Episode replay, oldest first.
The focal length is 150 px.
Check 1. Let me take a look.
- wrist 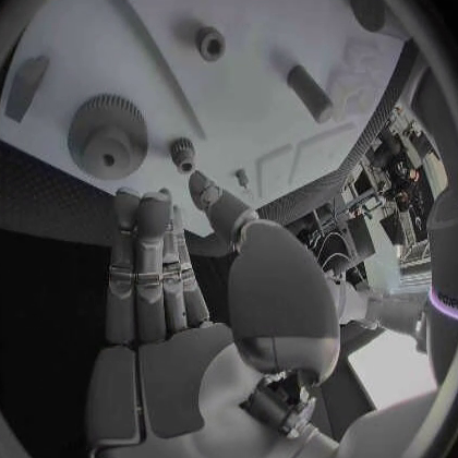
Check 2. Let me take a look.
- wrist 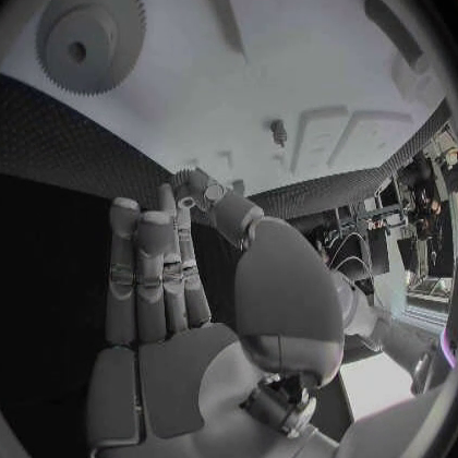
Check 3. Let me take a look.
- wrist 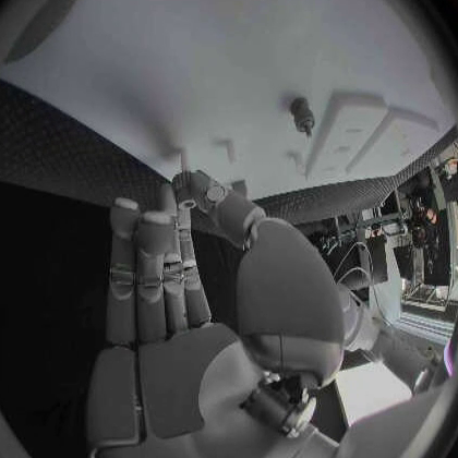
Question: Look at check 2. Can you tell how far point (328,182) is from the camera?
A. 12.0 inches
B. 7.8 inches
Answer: A

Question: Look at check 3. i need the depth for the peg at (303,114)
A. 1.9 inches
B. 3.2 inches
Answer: B

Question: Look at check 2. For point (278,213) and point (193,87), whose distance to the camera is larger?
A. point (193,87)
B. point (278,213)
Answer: B

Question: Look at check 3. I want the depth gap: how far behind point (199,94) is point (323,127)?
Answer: 1.1 inches

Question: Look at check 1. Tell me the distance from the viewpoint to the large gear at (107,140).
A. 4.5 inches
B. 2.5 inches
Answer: B

